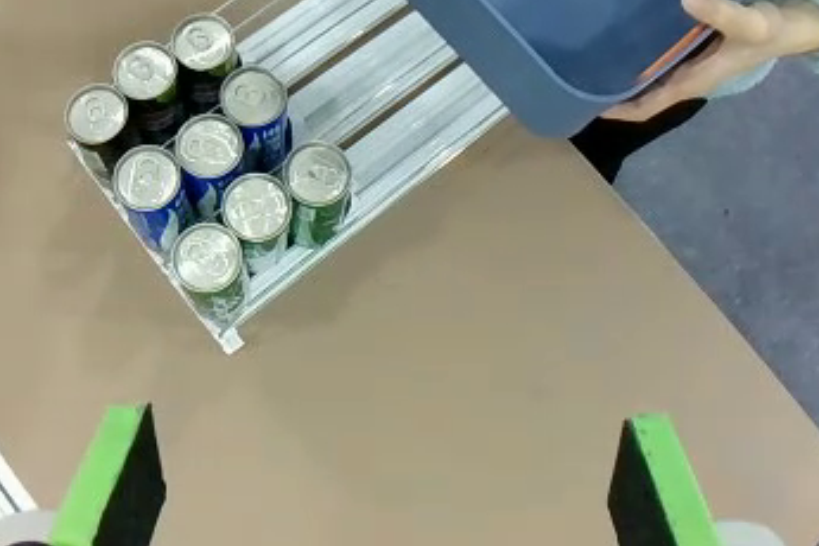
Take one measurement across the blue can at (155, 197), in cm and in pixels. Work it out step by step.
True size: about 4.6 cm
Edges: (127, 212), (182, 184)
Size in the image = sqrt((182 - 127)^2 + (212 - 184)^2) = 62 px
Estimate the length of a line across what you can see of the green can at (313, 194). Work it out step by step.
True size: about 4.4 cm
Edges: (290, 194), (350, 194)
Size in the image = 350 - 290 = 60 px
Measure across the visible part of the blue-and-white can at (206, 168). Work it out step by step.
True size: about 4.4 cm
Edges: (181, 168), (240, 168)
Size in the image = 240 - 181 = 59 px
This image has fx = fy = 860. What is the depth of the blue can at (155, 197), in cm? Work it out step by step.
Distance = focal length * true size / size in the image = 860 * 4.6 / 62 = 63.8 cm
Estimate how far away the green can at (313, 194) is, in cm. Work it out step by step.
Distance = focal length * true size / size in the image = 860 * 4.4 / 60 = 63.1 cm
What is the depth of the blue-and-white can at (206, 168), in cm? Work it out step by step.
Distance = focal length * true size / size in the image = 860 * 4.4 / 59 = 64.1 cm
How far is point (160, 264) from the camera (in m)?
0.743
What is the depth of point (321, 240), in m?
0.733
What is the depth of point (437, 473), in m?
0.709
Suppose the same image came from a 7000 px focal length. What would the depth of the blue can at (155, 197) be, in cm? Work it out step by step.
Distance = focal length * true size / size in the image = 7000 * 4.6 / 62 = 519.4 cm
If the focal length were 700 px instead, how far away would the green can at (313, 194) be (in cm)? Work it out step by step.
Distance = focal length * true size / size in the image = 700 * 4.4 / 60 = 51.3 cm
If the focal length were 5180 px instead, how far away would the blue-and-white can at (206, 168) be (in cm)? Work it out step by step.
Distance = focal length * true size / size in the image = 5180 * 4.4 / 59 = 386.3 cm
